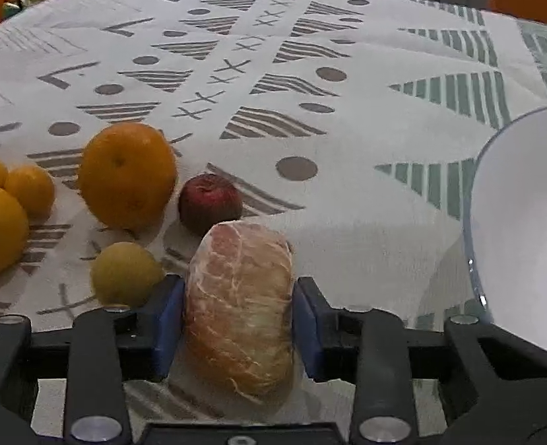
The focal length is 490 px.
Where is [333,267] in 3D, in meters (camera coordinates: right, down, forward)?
(0.022, 0.017, 0.183)

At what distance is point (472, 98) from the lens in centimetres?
26.4

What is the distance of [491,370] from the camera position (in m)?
0.072

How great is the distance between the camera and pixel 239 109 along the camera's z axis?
0.251 metres

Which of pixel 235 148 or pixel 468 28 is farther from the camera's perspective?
pixel 468 28

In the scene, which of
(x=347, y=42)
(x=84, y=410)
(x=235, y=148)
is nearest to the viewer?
(x=84, y=410)

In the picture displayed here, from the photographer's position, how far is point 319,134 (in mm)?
236

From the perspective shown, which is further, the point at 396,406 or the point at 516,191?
the point at 516,191

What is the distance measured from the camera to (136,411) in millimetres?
144

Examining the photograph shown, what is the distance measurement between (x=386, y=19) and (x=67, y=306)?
30.8 centimetres

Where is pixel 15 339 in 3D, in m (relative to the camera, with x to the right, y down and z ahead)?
(-0.046, 0.022, 0.079)

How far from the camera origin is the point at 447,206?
0.202m

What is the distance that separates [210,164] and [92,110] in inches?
3.54

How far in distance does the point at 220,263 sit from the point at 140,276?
45 millimetres

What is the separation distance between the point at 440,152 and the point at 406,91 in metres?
0.059

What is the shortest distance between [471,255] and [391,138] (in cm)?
11.3

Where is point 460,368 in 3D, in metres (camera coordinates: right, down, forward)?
(0.032, 0.025, 0.077)

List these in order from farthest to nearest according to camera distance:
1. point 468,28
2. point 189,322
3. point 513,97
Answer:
1. point 468,28
2. point 513,97
3. point 189,322

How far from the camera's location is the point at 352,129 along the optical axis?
0.788ft

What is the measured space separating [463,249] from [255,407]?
100 millimetres

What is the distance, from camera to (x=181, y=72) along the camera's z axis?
0.296 m

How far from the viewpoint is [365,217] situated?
0.652ft

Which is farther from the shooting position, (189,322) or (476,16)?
(476,16)
